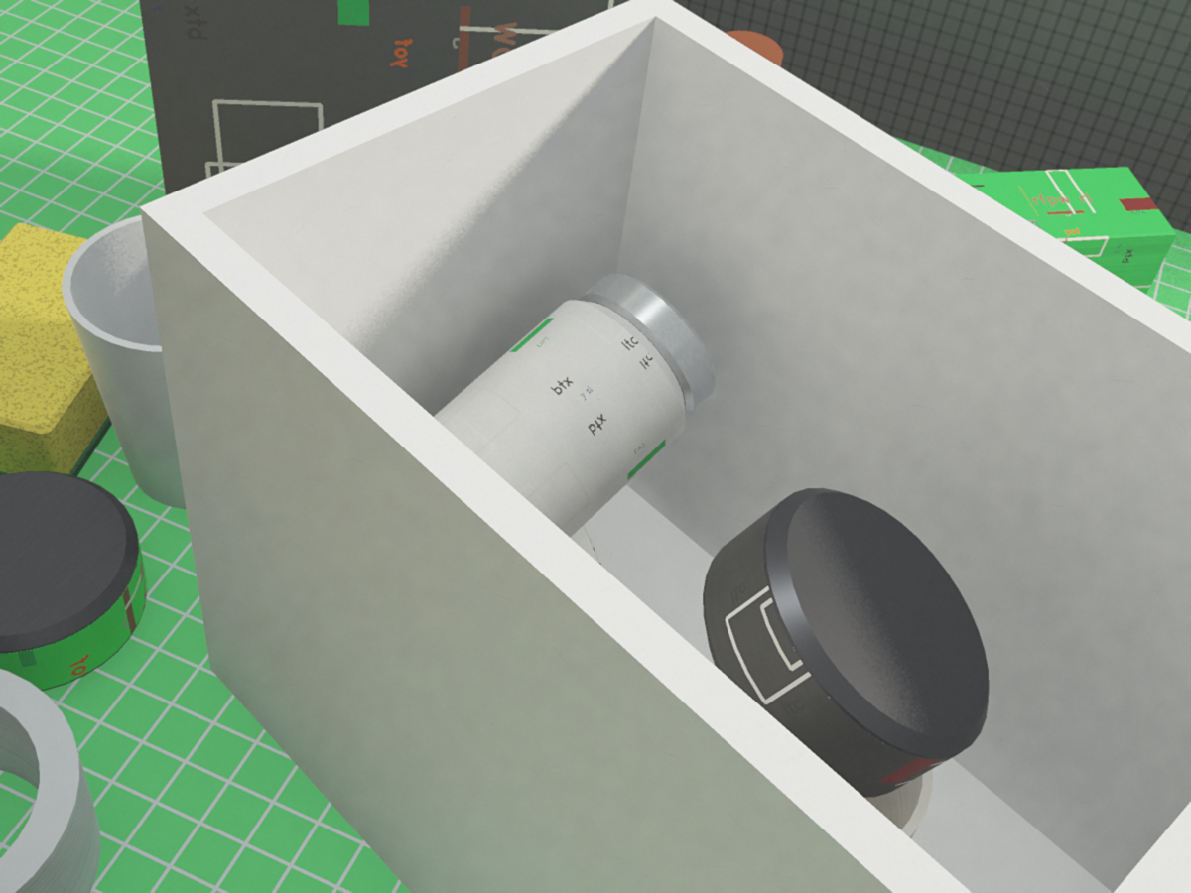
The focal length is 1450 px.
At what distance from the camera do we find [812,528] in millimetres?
404

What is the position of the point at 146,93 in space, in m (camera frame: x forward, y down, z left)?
(0.793, -0.193, 0.245)

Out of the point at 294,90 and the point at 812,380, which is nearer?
the point at 812,380

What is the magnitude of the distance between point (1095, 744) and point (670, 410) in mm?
184

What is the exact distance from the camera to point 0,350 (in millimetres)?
595

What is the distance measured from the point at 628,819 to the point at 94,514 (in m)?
0.291

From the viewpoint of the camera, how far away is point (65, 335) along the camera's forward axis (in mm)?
605

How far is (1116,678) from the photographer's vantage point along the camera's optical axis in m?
0.473

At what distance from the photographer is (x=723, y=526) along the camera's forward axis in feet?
1.950

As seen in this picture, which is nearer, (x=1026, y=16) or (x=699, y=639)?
(x=699, y=639)

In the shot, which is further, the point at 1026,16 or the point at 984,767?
the point at 1026,16

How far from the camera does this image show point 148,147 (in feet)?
2.498

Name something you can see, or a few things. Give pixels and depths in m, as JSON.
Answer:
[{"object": "can", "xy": [849, 638], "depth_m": 0.386}]

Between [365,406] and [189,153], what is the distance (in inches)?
13.11

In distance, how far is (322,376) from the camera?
35.6 cm

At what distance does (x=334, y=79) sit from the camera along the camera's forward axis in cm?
61.5

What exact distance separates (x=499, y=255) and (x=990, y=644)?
219 mm

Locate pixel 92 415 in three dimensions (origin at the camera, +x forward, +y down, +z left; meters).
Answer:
(0.606, -0.013, 0.210)
